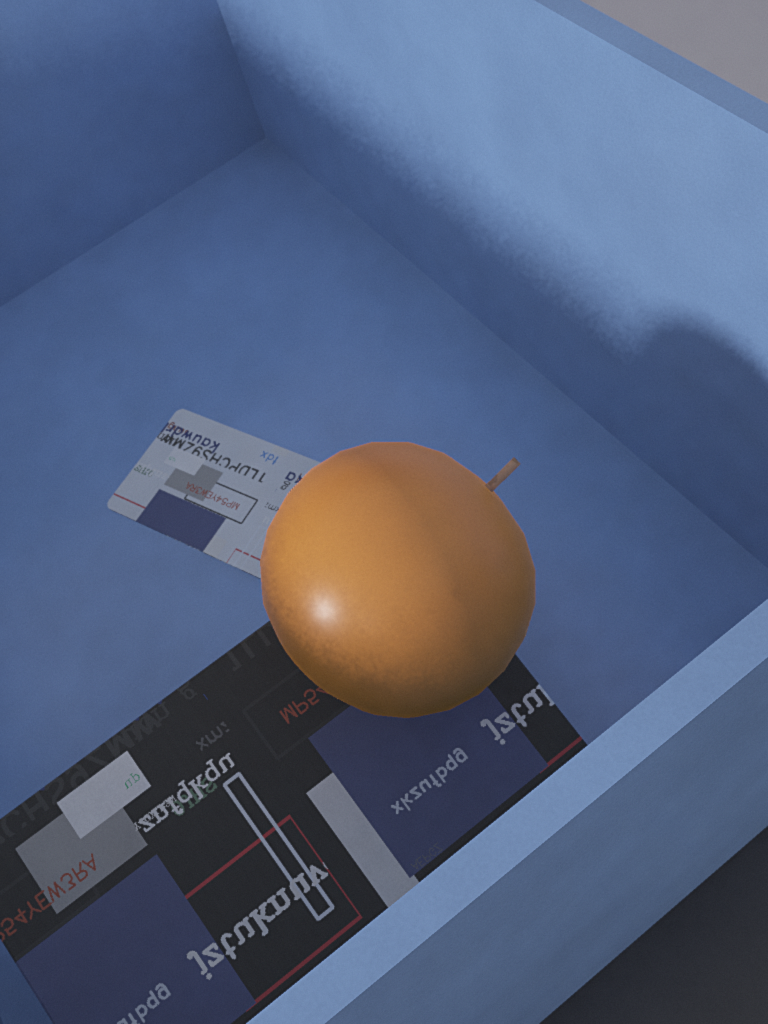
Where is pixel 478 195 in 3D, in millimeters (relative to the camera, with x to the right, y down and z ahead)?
(33, -111, 360)

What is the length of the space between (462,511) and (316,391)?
20.1cm

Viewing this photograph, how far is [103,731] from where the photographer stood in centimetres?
36.8

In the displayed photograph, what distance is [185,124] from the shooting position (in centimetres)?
49.2

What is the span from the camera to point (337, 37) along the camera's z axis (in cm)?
37.8

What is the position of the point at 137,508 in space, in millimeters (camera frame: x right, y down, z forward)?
(-100, -1, 416)

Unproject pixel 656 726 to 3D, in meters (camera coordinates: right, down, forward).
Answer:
(0.043, 0.034, 0.162)

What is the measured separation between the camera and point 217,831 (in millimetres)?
285

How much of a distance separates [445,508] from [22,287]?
0.34 metres

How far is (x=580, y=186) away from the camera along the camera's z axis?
0.30 meters

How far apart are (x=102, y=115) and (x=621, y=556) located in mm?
305

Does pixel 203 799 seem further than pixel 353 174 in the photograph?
No

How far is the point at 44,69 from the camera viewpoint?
1.430 feet

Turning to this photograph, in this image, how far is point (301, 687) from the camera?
0.30 metres

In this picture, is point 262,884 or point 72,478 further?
point 72,478

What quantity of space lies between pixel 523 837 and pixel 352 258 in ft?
1.16

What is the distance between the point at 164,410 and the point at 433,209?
0.465ft

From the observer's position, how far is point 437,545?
0.769 ft

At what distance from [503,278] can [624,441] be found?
76 mm

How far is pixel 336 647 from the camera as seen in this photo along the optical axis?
9.38 inches
